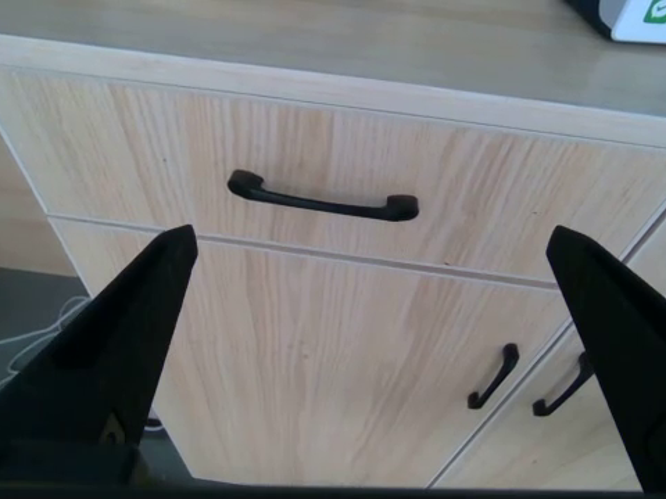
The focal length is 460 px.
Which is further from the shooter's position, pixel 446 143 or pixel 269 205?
pixel 269 205

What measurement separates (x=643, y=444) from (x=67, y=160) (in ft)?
1.094

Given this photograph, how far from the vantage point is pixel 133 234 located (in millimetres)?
356

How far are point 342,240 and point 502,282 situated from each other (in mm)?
127

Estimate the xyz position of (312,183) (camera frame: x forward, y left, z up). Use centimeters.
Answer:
(29.3, 1.3, 4.2)

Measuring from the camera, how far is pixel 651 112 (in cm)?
23.2

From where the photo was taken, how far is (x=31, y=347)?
116.7cm

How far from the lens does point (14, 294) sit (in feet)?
4.117

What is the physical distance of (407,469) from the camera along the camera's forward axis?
70.3cm

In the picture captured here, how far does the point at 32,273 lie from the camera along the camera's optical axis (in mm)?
1295

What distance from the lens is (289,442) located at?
684mm

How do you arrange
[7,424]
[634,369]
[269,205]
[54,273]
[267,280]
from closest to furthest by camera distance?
[7,424]
[634,369]
[269,205]
[267,280]
[54,273]

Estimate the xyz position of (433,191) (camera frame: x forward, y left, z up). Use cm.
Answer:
(28.6, -6.3, 3.6)

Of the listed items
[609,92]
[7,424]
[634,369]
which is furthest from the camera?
[609,92]

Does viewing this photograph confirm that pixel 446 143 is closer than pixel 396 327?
Yes

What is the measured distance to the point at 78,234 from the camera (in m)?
0.365

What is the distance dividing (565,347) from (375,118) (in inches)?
11.21

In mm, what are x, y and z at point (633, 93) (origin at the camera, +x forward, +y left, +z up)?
(243, -161, 84)

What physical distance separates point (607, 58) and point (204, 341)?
414 mm

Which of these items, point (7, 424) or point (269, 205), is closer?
point (7, 424)

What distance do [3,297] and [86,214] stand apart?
1155 mm

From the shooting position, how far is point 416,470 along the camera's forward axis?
70.2cm

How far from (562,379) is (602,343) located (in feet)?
1.288
